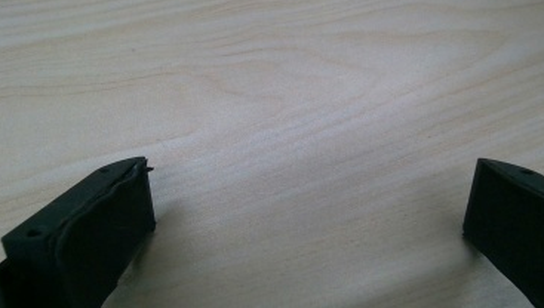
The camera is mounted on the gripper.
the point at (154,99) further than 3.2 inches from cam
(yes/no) Yes
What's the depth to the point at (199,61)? 5.0 inches
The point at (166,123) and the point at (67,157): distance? 1.4 inches
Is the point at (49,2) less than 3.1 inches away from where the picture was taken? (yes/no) No
